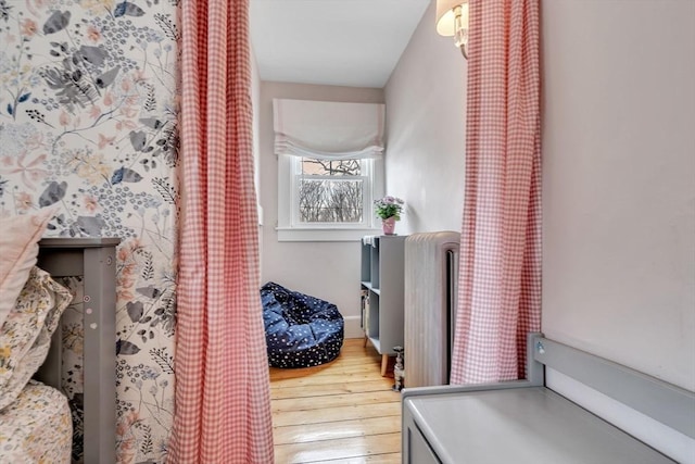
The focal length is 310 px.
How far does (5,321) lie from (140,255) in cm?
29

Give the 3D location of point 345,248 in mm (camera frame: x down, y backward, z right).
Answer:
(153, -2947, -15)

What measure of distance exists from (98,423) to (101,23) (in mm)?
1007

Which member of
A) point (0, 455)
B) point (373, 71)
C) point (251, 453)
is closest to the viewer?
point (0, 455)

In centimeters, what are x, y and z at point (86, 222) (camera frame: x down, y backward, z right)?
(-3, -83, -70)

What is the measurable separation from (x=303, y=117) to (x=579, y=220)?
246 cm

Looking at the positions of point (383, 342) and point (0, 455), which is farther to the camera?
point (383, 342)

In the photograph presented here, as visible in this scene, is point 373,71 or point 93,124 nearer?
point 93,124

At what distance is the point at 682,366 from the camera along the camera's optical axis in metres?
0.57

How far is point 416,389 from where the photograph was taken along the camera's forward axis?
825 mm

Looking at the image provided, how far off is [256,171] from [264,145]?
439 mm

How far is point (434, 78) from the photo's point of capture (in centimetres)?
180

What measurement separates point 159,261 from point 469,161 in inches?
38.2

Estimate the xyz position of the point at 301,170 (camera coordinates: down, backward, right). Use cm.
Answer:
(-58, -296, -44)

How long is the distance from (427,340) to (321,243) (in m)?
1.71

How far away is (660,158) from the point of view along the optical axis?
23.9 inches

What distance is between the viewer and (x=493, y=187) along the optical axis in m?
0.89

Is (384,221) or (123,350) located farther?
(384,221)

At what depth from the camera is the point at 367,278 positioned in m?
2.64

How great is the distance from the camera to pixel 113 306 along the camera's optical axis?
2.58 ft

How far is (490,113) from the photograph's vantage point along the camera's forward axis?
0.90 meters

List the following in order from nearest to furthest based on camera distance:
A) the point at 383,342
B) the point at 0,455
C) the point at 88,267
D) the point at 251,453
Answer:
the point at 0,455 < the point at 88,267 < the point at 251,453 < the point at 383,342

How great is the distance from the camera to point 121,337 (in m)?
0.85
